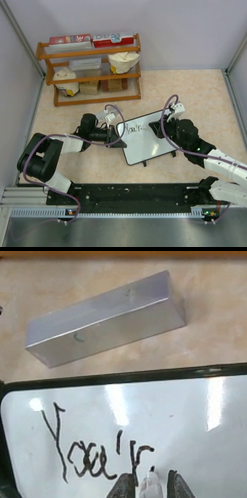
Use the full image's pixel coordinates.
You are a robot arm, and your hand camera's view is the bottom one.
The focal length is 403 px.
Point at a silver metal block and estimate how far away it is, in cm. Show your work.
Position in the image: (106, 318)
Edge pixels: (25, 348), (177, 297)
Apparent span = √((177 - 25)² + (348 - 297)²) = 160 px
Actual span ≈ 16.9 cm
Depth = focal length · actual span / apparent span = 403 · 16.9 / 160 = 42.6 cm
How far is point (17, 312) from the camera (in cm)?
52.8
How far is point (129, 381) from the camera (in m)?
0.212
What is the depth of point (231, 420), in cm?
19.4
